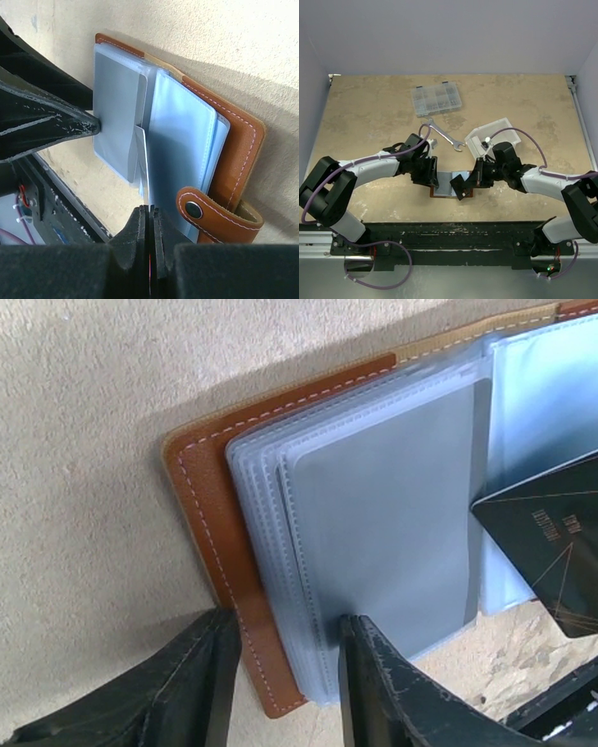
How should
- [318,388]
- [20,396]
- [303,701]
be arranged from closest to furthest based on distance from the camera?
[20,396] → [318,388] → [303,701]

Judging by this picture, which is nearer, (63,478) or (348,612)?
(63,478)

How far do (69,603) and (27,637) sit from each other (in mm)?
12

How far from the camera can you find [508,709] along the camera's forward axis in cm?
24.8

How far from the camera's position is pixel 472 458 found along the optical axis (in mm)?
144

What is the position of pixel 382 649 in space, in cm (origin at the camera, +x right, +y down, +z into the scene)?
(1.7, 2.5, 10.8)

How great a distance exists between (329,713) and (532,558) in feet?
0.284

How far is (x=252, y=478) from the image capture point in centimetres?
11.7

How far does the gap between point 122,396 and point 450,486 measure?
0.083 m

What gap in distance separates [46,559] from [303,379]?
2.76 inches

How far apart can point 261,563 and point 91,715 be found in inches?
2.53

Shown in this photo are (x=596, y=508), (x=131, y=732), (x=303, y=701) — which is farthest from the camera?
(x=303, y=701)

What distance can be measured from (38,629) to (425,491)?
99 millimetres

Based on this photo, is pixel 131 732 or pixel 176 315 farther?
pixel 176 315

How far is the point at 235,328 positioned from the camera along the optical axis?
4.59 inches

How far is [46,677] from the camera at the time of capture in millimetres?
136

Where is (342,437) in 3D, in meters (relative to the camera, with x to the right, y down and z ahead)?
(0.010, -0.019, 0.119)

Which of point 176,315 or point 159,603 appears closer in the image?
point 176,315

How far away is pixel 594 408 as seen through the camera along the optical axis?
15.1cm

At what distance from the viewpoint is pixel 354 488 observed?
0.418 ft

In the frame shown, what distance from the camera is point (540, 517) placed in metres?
0.153

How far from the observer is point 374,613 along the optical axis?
0.152 m

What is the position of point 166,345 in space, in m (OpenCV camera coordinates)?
(-0.027, -0.036, 0.112)
